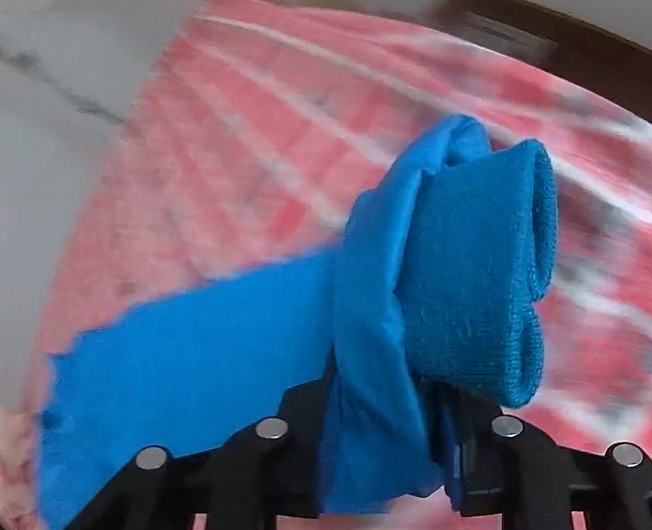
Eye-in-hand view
**Am I right that the spot at pixel 116,56 is closer to the camera than the spot at pixel 391,60, or not? Return a boolean.**
False

**Estimate how far from the lens the spot at pixel 447,86 is. Use millimeters. Digits only.**
207

**Which is further into the scene, the spot at pixel 68,202 or the spot at pixel 131,326?**
spot at pixel 68,202

**Between the spot at pixel 322,225 and the spot at pixel 448,399, which is nearer the lens?**
spot at pixel 448,399

**The spot at pixel 447,86 is how far from the spot at pixel 116,56? Use millimeters. Digits only.**
980

**How far does the spot at pixel 448,399 sit from the spot at pixel 68,202? Use millimeters. Digits only.**
1227

